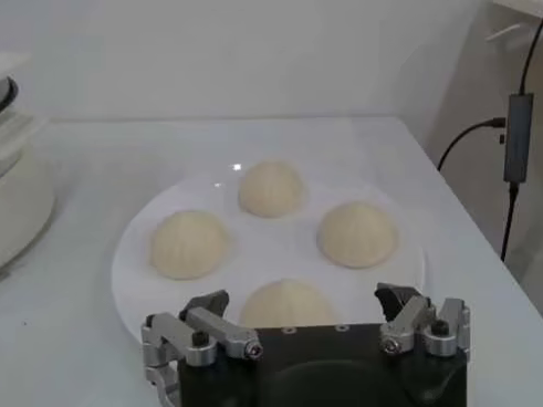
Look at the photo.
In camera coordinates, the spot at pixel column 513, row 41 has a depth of 58.6 cm.
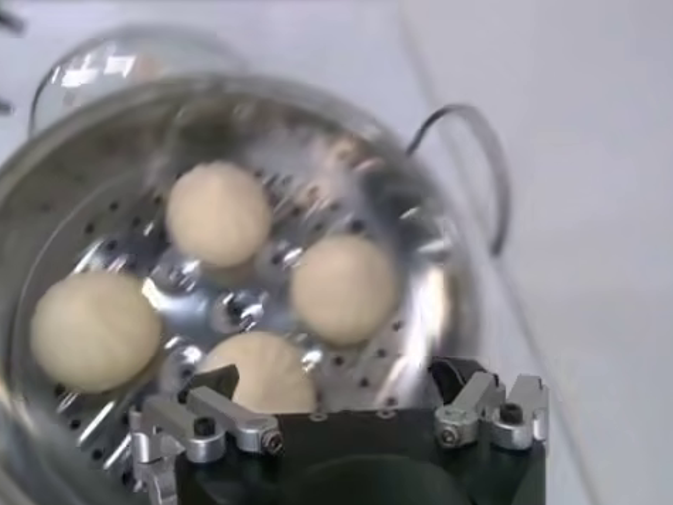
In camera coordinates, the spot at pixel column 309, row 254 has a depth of 31.6 cm.
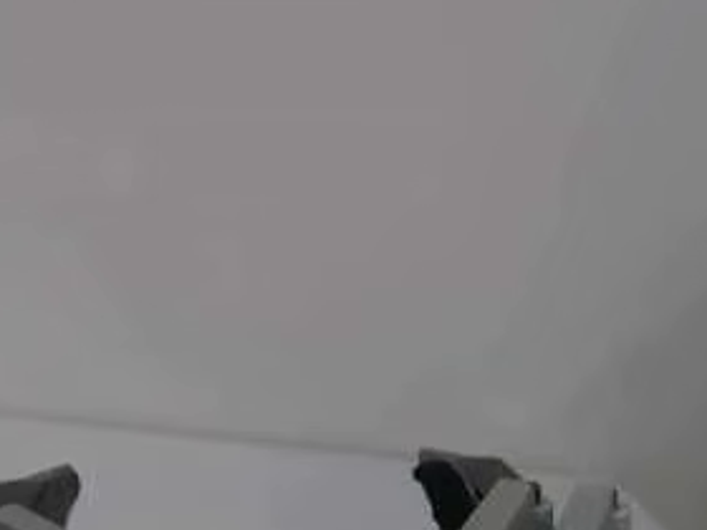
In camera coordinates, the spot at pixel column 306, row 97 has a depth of 52.3 cm.
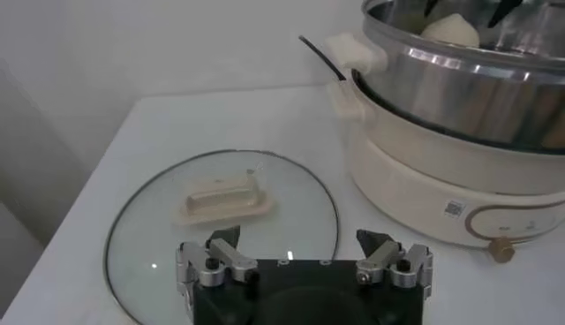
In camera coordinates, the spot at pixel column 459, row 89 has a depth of 24.5 cm.
